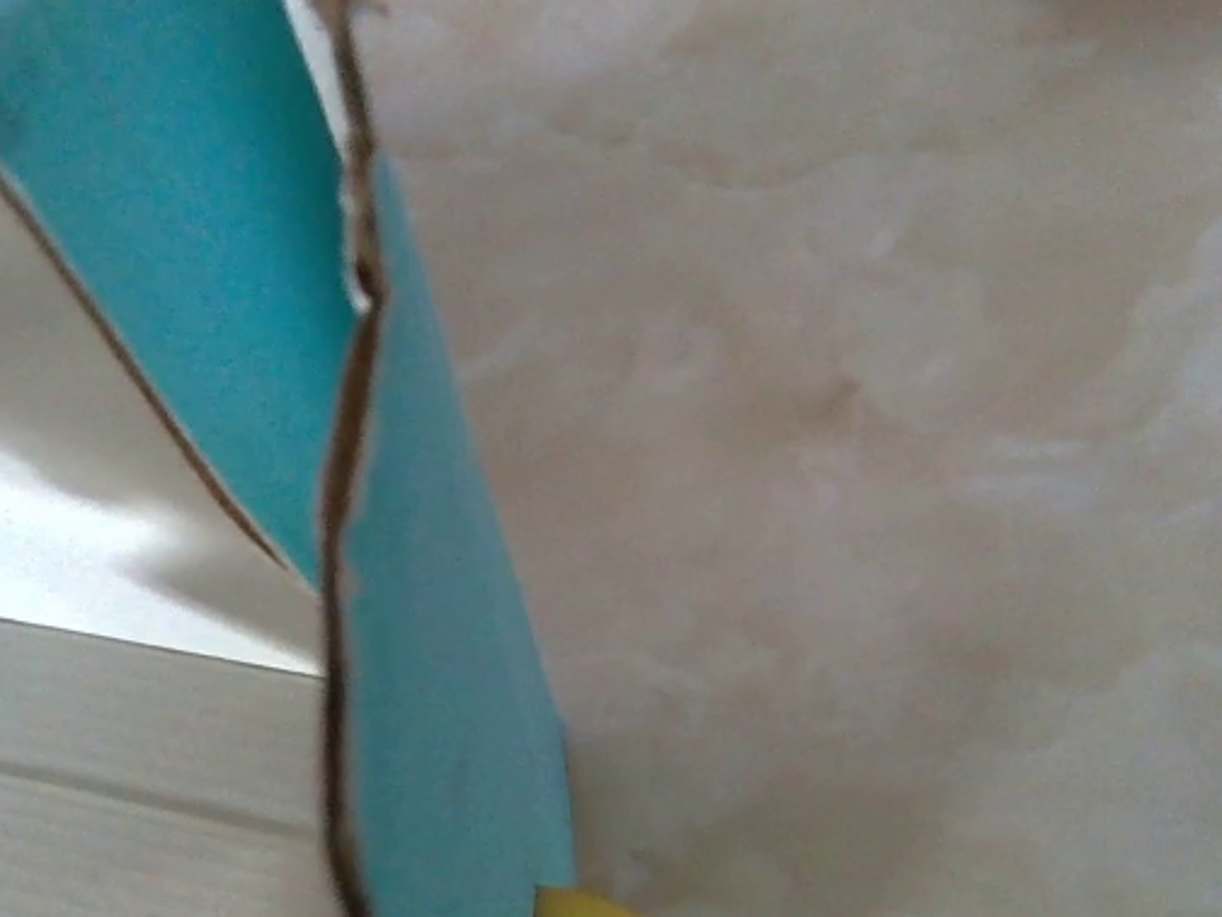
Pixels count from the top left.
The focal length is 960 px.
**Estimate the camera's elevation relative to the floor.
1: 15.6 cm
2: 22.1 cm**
1

